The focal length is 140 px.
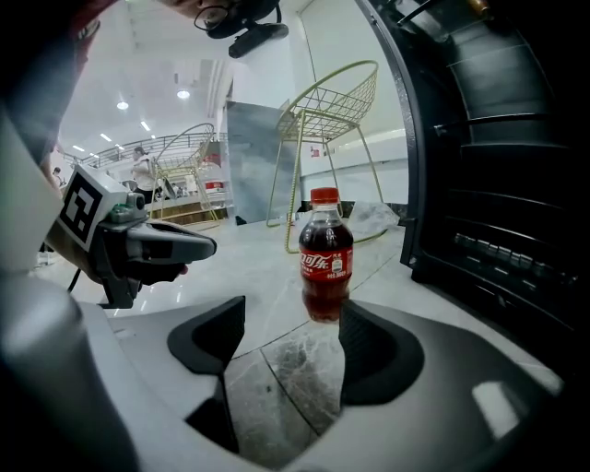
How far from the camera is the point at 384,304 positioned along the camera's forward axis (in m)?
0.166

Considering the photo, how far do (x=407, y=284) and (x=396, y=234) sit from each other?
31.5 cm

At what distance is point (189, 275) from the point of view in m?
0.284

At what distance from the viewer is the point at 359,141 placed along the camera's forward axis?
0.783m

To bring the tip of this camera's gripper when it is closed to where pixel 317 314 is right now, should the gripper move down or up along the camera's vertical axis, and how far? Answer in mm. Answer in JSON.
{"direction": "down", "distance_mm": 46}

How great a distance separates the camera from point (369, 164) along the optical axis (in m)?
0.601

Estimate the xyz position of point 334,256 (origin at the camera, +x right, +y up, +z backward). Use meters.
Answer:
(0.039, -0.024, -0.124)

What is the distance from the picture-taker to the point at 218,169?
117.1 centimetres

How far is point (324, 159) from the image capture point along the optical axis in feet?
2.720

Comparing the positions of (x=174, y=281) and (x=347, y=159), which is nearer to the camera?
(x=174, y=281)

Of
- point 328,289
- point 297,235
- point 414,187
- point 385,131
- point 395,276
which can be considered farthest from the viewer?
point 385,131

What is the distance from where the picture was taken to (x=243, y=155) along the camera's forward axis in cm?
76.8

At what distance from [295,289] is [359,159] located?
693mm

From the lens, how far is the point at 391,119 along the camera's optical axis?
1.856 ft

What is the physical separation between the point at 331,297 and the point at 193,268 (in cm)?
35.4

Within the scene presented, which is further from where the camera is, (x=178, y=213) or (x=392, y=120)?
(x=178, y=213)

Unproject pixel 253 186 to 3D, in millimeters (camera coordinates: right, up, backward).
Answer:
(-238, 278, -840)

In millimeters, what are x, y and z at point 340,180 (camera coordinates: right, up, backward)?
(288, 297, -766)

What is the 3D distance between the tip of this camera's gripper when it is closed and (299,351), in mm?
76

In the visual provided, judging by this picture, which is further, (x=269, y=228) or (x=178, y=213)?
(x=178, y=213)

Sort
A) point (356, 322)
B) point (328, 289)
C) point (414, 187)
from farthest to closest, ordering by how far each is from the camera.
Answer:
point (414, 187)
point (328, 289)
point (356, 322)

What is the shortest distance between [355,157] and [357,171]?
0.078 metres

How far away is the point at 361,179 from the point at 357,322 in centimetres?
75.3

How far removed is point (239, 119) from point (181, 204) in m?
1.125

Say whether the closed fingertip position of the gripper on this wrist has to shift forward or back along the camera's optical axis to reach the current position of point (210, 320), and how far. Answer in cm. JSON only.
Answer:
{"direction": "back", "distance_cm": 5.6}

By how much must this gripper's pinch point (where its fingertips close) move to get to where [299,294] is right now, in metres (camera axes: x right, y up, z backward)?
(0.019, -0.051, -0.107)

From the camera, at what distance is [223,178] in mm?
1086
